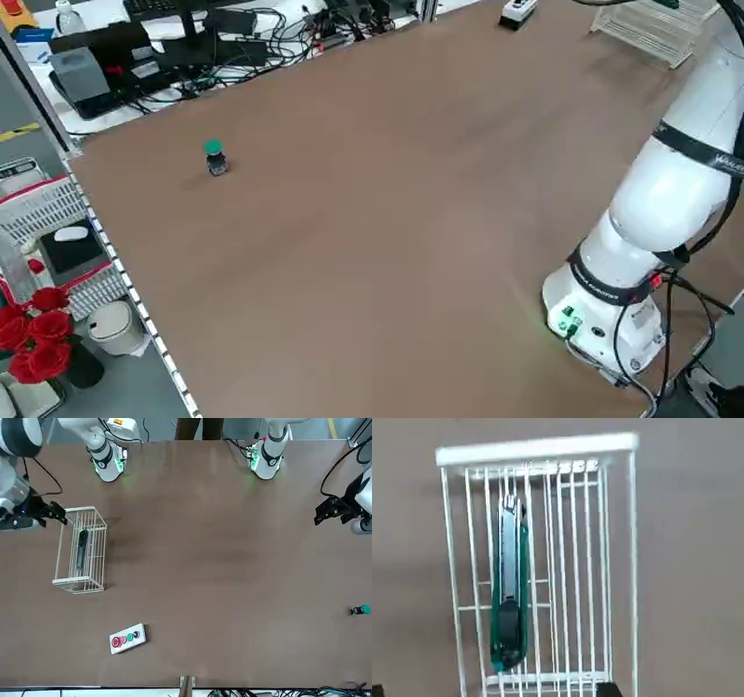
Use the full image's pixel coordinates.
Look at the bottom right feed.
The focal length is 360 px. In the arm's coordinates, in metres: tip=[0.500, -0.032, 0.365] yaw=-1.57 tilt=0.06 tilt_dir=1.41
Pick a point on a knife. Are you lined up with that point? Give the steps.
Knife: at (508, 590)
Spot straight below the gripper: (520, 585)
Gap right in the image ≈ -0.013 m
Gap up in the image ≈ -0.004 m
Image right, in the arm's axes = (cos(yaw), sin(yaw)) = (cos(-1.57), sin(-1.57)) = (0.001, -1.000)
Image up, in the arm's axes = (-sin(yaw), cos(yaw)) = (1.000, 0.001)
Move = gap right × image right + gap up × image up = -0.013 × (0.001, -1.000) + (-0.004) × (1.000, 0.001) = (-0.004, 0.013) m
New position = tip + move = (0.500, -0.032) + (-0.004, 0.013) = (0.496, -0.019) m
Length of the move = √((-0.004)² + 0.013²) = 0.014 m
Lined up (within 0.02 m)? 0.014 < 0.02, so yes
